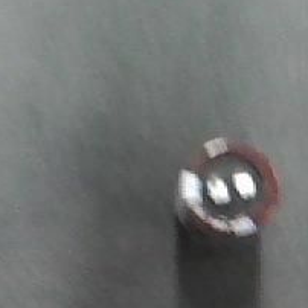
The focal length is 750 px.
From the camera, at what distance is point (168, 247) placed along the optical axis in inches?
10.51

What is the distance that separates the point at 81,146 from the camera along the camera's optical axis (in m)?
0.275

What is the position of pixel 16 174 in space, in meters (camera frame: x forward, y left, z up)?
(0.273, 0.050, -0.008)

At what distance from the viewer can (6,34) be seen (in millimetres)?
286

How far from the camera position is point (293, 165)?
0.275 metres

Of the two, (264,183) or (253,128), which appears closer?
(264,183)

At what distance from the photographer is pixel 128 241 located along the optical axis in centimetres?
26.7

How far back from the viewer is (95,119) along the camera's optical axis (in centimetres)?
27.8

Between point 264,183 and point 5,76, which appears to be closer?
point 264,183

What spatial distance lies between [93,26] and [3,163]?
0.203ft

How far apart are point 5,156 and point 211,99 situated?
0.078 metres

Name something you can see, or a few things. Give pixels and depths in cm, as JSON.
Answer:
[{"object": "cylindrical capacitor", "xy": [226, 186], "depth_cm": 23.4}]

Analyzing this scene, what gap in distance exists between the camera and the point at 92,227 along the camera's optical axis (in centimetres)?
26.8

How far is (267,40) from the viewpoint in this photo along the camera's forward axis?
0.286 metres

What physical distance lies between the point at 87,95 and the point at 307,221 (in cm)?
9.3

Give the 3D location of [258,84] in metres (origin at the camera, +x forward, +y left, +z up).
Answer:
(0.282, -0.039, 0.026)

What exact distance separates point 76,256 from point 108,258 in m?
0.011
